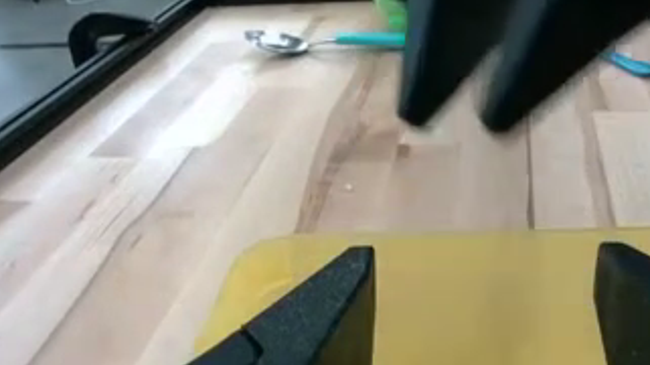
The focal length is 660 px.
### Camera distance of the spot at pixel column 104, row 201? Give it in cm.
about 43.8 cm

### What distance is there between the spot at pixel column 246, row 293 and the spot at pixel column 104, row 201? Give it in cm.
about 20.8 cm

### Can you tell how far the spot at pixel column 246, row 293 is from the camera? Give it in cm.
about 26.2 cm

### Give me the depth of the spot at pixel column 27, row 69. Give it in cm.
about 339.7 cm

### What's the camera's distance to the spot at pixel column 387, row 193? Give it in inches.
about 15.6 in

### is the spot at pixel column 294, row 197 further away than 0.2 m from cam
yes

